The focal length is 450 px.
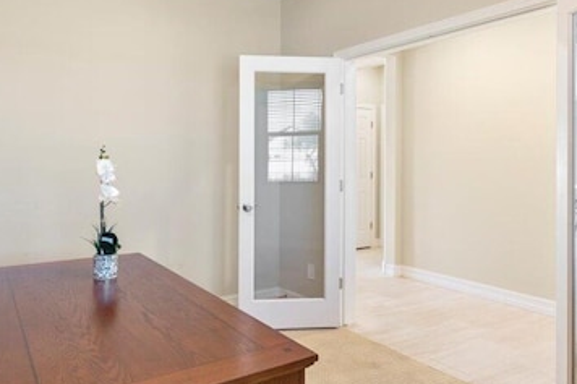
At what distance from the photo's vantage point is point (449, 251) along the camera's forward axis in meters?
4.92

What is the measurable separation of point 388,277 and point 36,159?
3.90 metres

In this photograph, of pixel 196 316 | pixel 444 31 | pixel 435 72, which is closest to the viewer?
pixel 196 316

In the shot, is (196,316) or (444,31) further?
(444,31)

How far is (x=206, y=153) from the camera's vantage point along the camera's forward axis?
12.4 feet

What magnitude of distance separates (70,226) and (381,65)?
4.97 m

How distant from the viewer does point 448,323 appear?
386 centimetres

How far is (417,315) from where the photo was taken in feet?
13.2

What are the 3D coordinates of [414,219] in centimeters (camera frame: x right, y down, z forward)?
(141, 30, 529)

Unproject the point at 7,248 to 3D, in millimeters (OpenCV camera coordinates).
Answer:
(-1901, 379, 2878)

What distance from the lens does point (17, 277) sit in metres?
1.89

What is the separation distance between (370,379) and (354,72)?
2.31m

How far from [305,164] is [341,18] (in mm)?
1198

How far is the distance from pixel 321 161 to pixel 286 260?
35.0 inches

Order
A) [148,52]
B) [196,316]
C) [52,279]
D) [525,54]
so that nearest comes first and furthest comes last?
[196,316] < [52,279] < [148,52] < [525,54]

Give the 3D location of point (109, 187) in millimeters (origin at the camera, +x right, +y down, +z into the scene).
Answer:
(-791, -24, 1901)

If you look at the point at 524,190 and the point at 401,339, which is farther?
the point at 524,190

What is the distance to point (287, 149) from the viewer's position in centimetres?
373

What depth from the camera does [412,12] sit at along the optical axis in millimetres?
3013

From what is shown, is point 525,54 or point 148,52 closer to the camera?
point 148,52

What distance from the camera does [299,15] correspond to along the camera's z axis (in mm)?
3974

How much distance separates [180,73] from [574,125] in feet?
8.90

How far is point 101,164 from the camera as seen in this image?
1.89 meters
